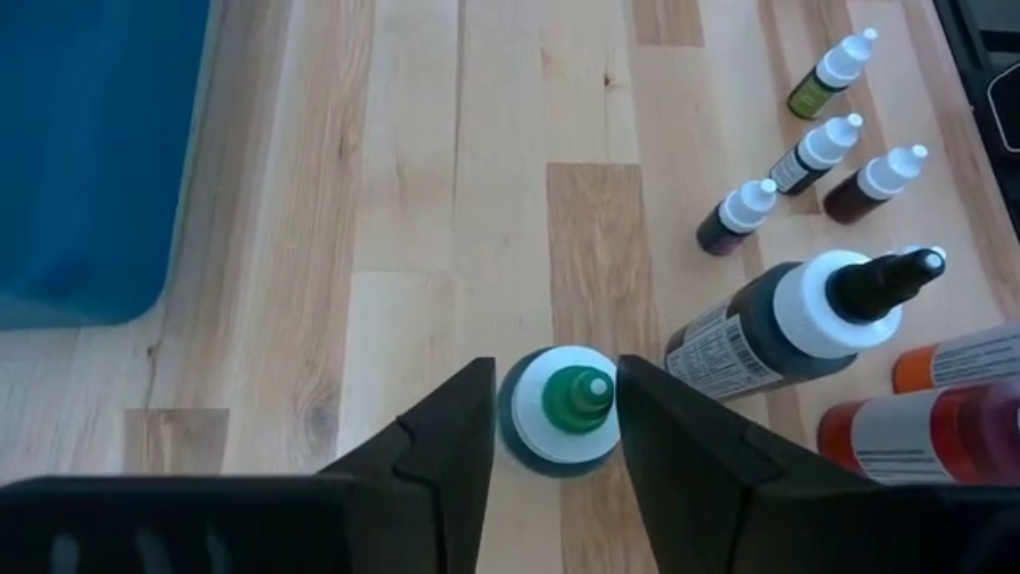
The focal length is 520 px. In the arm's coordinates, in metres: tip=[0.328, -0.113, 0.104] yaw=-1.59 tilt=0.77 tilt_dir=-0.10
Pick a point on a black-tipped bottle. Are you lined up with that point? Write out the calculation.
Black-tipped bottle: pixel (799, 321)
Going straight down, the gripper lands at: (557, 387)
Gap right in the picture ~ 0.066 m
Gap up in the picture ~ 0.020 m
Picture right, in the arm's axes = (cos(yaw), sin(yaw)) = (cos(-1.59), sin(-1.59)) = (-0.019, -1.000)
Picture up, in the arm's axes = (-sin(yaw), cos(yaw)) = (1.000, -0.019)
Move = gap right * picture right + gap up * picture up = 0.066 * (-0.019, -1.000) + 0.020 * (1.000, -0.019) = (0.019, -0.066) m
New position = tip + move = (0.328, -0.113) + (0.019, -0.066) = (0.347, -0.179) m
Distance to move = sqrt(0.019**2 + (-0.066)**2) = 0.069 m
Lined up (within 0.02 m)? 0.069 >= 0.02, so no
